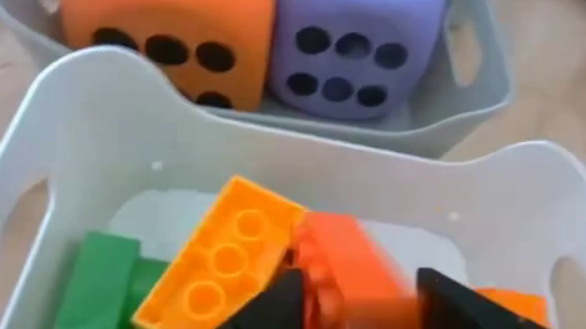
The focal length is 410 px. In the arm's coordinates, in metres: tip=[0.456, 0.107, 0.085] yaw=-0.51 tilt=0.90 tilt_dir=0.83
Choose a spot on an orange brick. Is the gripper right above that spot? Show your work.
Orange brick: pixel (347, 313)
Spot straight below the gripper: (357, 281)
Offset right in the picture: about -0.007 m
Offset up in the picture: about -0.012 m
Picture right, in the arm's axes = (cos(yaw), sin(yaw)) = (cos(-0.51), sin(-0.51)) = (0.873, -0.488)
Picture up, in the arm's axes = (-sin(yaw), cos(yaw)) = (0.488, 0.873)
Move = offset right * picture right + offset up * picture up = -0.007 * (0.873, -0.488) + (-0.012) * (0.488, 0.873) = (-0.012, -0.007) m
New position = tip + move = (0.456, 0.107) + (-0.012, -0.007) = (0.444, 0.100) m
Distance to move = sqrt((-0.012)^2 + (-0.007)^2) = 0.014 m
Lined up (within 0.02 m)? 0.014 < 0.02, so yes
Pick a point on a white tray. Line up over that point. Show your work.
White tray: pixel (105, 120)
Spot straight below the gripper: (357, 281)
Offset right in the picture: about -0.082 m
Offset up in the picture: about 0.061 m
Picture right, in the arm's axes = (cos(yaw), sin(yaw)) = (cos(-0.51), sin(-0.51)) = (0.873, -0.488)
Picture up, in the arm's axes = (-sin(yaw), cos(yaw)) = (0.488, 0.873)
Move = offset right * picture right + offset up * picture up = -0.082 * (0.873, -0.488) + 0.061 * (0.488, 0.873) = (-0.042, 0.093) m
New position = tip + move = (0.456, 0.107) + (-0.042, 0.093) = (0.414, 0.200) m
Distance to move = sqrt((-0.042)^2 + 0.093^2) = 0.102 m
Already lined up (within 0.02 m)? 0.102 >= 0.02, so no
